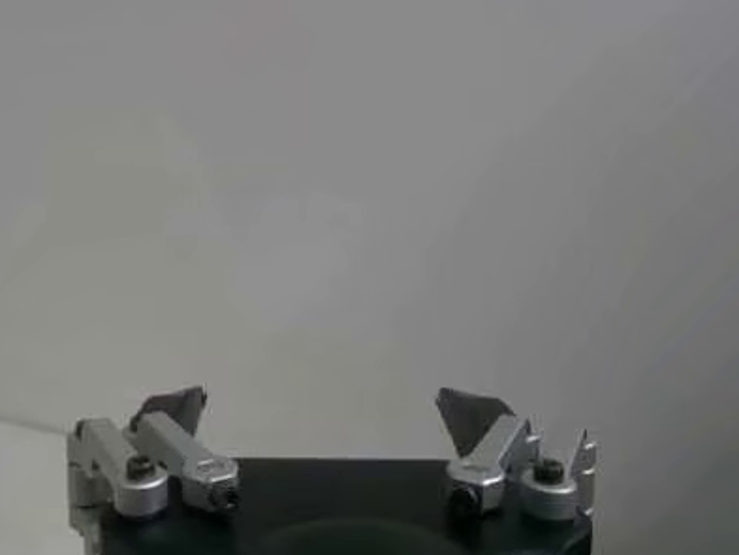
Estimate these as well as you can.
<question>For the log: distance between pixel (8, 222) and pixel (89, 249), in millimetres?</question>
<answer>I get 85 mm.</answer>
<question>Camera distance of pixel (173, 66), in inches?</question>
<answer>Its depth is about 21 in.</answer>
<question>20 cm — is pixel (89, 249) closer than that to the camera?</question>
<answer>Nope.</answer>
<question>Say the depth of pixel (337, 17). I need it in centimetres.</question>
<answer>I'd say 53 cm.</answer>
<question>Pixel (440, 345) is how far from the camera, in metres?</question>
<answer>It's roughly 0.56 m from the lens.</answer>
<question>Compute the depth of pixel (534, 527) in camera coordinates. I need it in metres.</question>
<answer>0.15 m, roughly.</answer>
